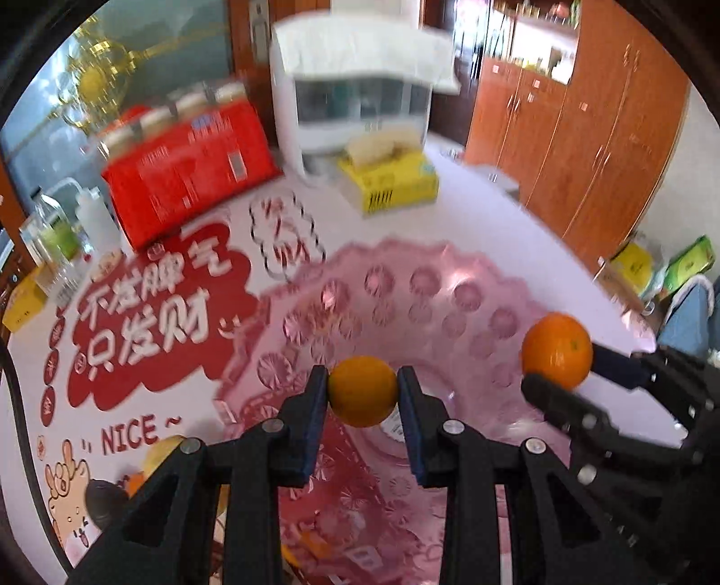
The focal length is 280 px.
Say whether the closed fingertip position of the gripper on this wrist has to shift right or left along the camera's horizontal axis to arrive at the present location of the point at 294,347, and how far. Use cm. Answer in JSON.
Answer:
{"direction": "left", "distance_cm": 5.1}

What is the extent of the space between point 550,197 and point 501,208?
1.429m

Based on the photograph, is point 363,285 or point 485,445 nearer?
point 485,445

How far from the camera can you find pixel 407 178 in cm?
36.4

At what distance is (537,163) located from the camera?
1313 millimetres

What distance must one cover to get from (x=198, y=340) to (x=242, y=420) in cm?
14.6

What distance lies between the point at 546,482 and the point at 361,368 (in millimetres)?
79

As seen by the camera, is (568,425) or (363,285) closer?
(568,425)

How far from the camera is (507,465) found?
0.198ft

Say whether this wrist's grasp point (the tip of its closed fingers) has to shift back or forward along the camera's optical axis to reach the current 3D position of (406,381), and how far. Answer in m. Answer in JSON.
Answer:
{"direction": "back", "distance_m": 0.028}

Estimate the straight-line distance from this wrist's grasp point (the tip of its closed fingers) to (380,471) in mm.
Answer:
119

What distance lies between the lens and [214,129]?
0.323 m

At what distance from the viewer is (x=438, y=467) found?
2.48 inches

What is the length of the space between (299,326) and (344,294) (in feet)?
0.167

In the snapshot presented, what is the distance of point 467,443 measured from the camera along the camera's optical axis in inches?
2.60

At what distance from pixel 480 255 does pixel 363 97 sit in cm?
31.1

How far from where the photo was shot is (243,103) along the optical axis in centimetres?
33.2

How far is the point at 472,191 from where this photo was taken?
1.459 ft

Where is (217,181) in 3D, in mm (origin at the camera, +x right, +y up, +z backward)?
(-225, 197, -369)

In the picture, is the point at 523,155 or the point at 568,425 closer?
the point at 568,425

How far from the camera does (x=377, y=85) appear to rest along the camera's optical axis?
0.332m

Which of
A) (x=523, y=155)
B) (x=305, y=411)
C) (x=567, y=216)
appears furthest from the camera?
(x=523, y=155)

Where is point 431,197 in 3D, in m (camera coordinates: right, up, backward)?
(0.115, 0.170, -0.402)

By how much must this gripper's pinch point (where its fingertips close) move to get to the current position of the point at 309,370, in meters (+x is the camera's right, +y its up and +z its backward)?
(-0.040, -0.019, -0.092)

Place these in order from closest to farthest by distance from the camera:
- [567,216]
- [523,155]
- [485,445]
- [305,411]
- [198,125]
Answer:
[485,445], [305,411], [198,125], [567,216], [523,155]

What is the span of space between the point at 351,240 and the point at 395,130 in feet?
0.666

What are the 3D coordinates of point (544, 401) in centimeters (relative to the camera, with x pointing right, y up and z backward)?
(8.5, -4.4, -10.1)
